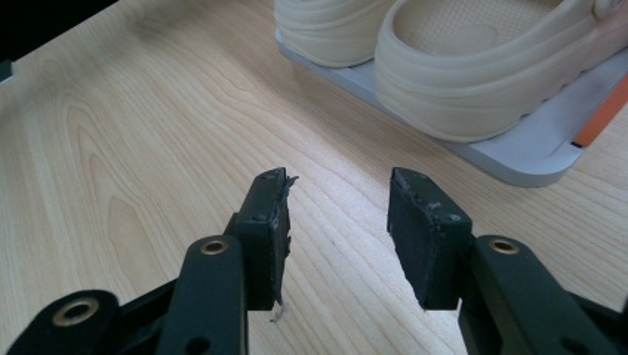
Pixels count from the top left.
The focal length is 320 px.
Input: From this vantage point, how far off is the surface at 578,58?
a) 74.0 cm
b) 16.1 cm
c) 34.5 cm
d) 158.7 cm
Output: b
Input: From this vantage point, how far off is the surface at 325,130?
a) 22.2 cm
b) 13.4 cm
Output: a
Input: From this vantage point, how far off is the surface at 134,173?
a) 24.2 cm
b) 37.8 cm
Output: a
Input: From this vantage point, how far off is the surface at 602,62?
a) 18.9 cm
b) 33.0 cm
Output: a
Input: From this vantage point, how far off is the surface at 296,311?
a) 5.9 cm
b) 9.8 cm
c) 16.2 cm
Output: c
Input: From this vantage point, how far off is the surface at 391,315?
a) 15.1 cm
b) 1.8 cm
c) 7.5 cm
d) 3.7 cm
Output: a
